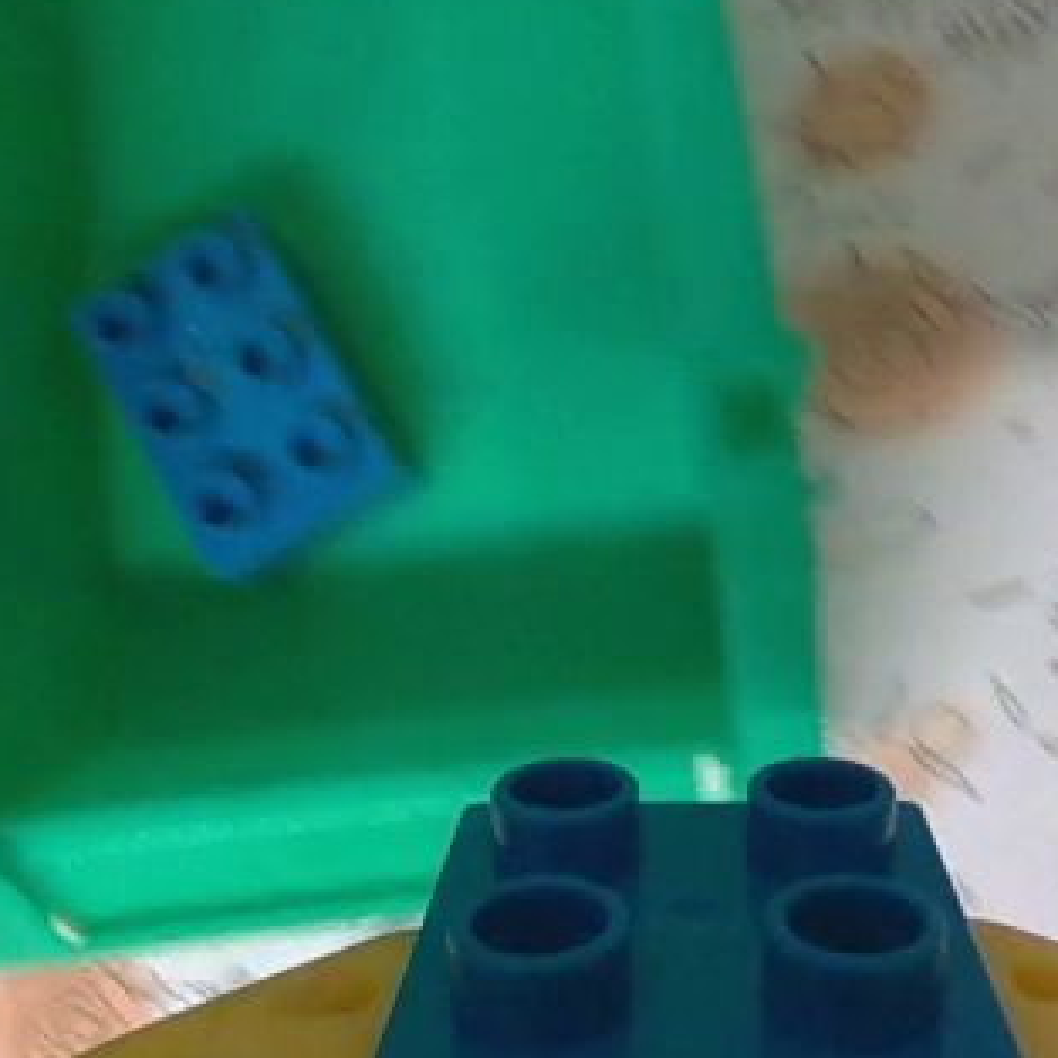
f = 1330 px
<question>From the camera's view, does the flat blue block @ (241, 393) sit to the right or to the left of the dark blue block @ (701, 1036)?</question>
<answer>left</answer>
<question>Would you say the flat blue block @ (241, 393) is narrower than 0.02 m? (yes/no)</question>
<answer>No</answer>
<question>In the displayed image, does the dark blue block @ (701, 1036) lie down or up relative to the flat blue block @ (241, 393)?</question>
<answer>down</answer>
